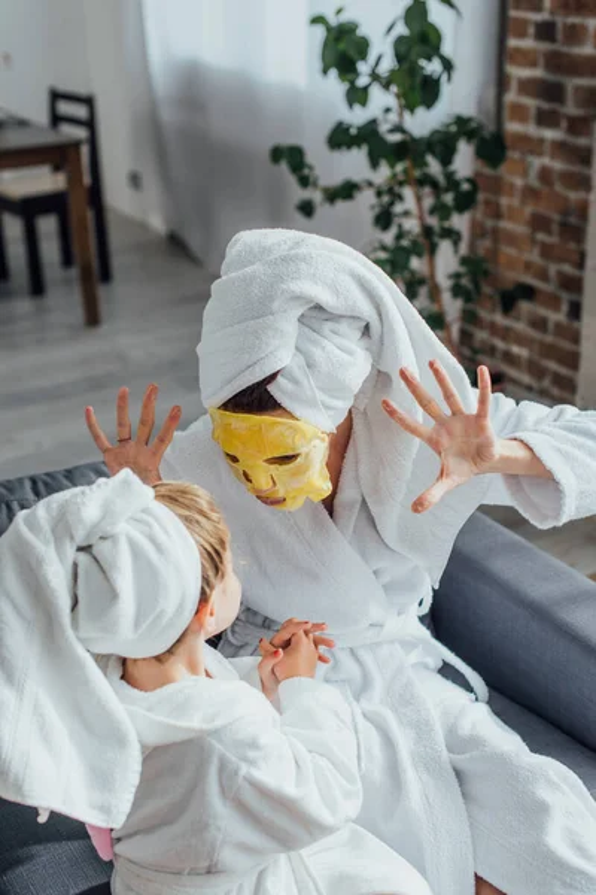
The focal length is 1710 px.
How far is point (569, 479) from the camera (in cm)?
220.3
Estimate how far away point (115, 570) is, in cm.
176.7
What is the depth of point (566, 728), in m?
2.412
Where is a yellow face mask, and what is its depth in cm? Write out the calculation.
Pixel: (274, 457)
Edge pixels: (209, 412), (331, 490)
Apparent size = √((331 - 209)² + (490 - 412)²) = 145 px
True size ≈ 18.0 cm
Distance from the camera = focal length · true size / apparent size = 1710 · 18.0 / 145 = 212.3 cm
